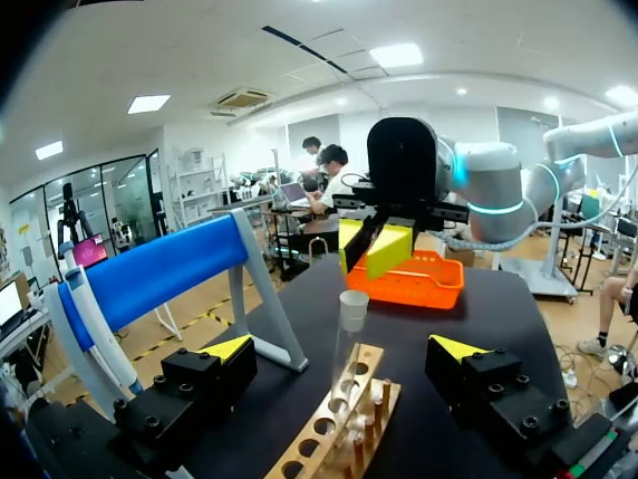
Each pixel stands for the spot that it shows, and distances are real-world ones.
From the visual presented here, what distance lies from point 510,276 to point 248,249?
0.71 metres

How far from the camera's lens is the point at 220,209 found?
3.18 m

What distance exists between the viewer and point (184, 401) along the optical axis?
0.05 meters

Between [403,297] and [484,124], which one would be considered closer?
[403,297]

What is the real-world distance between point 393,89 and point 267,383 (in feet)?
15.07

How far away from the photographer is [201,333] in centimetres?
164.7

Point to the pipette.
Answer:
[83,318]

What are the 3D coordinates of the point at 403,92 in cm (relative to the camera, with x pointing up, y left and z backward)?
(280.2, -150.8, -362.3)

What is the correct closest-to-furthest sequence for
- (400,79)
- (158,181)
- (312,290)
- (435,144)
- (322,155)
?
(435,144) → (312,290) → (322,155) → (400,79) → (158,181)

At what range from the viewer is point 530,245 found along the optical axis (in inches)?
100.18

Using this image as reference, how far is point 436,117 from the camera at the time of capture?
13.720 feet

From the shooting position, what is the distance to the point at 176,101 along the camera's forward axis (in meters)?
2.82

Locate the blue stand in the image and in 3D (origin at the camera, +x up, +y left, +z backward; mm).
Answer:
(167, 269), at (-32, 174, -231)

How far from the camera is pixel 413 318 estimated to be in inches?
18.00

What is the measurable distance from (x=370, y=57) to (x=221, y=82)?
2118 mm

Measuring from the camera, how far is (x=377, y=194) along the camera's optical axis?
224mm

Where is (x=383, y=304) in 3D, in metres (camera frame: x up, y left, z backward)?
(-0.152, -0.150, -0.528)

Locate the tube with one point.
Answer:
(351, 342)

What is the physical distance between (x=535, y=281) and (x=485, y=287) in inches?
72.36

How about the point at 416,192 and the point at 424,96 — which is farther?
the point at 424,96
